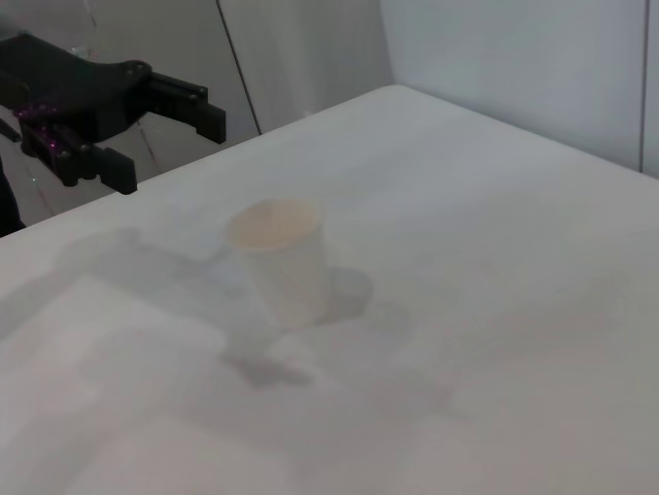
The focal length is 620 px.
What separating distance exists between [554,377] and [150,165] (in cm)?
190.0

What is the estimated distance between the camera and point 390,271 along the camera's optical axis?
51.1 cm

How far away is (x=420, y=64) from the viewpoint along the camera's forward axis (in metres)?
0.800

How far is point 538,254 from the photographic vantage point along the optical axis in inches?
19.34

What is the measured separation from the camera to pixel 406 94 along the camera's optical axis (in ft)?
2.744

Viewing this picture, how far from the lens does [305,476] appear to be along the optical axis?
361mm

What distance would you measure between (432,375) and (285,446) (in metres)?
0.104

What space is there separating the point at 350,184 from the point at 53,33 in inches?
60.01

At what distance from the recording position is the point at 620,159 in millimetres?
581

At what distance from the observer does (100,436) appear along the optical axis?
421 mm

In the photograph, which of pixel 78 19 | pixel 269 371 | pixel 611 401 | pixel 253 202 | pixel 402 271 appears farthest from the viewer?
pixel 78 19

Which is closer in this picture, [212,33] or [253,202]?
[253,202]

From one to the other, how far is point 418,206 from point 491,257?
10.9 centimetres

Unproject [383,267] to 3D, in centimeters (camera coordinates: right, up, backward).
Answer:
(3.9, -1.5, -51.8)

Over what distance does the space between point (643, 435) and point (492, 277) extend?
165 millimetres

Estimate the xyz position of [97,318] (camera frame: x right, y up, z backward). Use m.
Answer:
(-0.206, -0.059, -0.540)

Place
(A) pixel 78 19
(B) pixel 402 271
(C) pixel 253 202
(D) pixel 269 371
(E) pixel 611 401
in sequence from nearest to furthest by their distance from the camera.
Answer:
(E) pixel 611 401 → (D) pixel 269 371 → (B) pixel 402 271 → (C) pixel 253 202 → (A) pixel 78 19

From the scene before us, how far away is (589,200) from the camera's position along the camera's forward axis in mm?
539

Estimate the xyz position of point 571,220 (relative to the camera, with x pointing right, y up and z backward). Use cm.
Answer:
(19.5, 2.4, -52.1)

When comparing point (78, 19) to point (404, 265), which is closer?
point (404, 265)

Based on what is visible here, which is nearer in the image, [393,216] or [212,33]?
[393,216]

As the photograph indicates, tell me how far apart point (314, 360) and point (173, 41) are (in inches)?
68.58

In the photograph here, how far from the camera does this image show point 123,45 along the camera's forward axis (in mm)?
1897
